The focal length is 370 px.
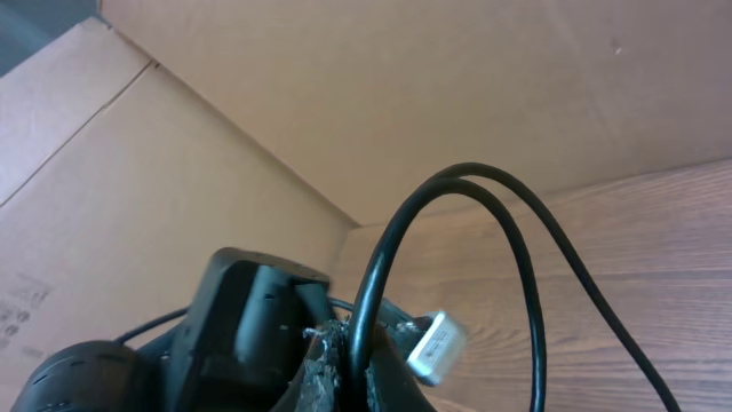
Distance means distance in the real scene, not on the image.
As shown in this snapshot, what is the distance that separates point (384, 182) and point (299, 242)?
32.3 centimetres

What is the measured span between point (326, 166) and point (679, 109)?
629 mm

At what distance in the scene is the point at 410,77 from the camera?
0.565 metres

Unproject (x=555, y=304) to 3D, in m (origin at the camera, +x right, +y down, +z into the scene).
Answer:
(0.283, 0.148, 0.540)

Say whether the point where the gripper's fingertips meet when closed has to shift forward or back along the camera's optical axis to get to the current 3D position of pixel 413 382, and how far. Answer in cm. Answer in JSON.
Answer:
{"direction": "back", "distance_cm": 3.2}

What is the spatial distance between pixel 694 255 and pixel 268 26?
66.8 cm

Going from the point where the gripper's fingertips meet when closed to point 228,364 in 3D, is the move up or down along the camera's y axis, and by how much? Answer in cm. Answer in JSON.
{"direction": "down", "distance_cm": 4.8}

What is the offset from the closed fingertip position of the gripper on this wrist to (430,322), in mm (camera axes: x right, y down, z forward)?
(43, 40, 140)

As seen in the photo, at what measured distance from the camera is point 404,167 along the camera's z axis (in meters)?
0.759

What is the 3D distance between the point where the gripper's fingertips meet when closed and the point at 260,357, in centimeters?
12.1

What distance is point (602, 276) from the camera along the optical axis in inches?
20.27

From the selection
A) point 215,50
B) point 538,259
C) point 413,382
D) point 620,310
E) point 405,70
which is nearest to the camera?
point 413,382

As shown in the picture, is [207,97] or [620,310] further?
[207,97]

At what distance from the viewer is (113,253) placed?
747 mm

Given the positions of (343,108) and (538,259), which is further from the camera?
(343,108)

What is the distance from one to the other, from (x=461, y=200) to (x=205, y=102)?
0.655 metres

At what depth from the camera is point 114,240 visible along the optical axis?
29.55 inches

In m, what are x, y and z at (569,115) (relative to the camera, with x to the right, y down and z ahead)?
(0.290, -0.125, 0.518)

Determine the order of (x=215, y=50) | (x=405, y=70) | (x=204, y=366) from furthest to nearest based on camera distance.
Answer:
(x=215, y=50) → (x=405, y=70) → (x=204, y=366)

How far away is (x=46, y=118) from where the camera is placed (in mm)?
724

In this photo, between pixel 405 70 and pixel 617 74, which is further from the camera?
pixel 405 70

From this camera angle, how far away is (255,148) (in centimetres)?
97.0

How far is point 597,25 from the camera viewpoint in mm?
411

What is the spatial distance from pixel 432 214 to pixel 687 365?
0.530m

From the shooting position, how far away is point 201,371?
185 millimetres

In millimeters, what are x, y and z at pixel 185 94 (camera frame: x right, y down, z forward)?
(-423, -262, 883)

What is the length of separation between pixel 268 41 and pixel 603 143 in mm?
544
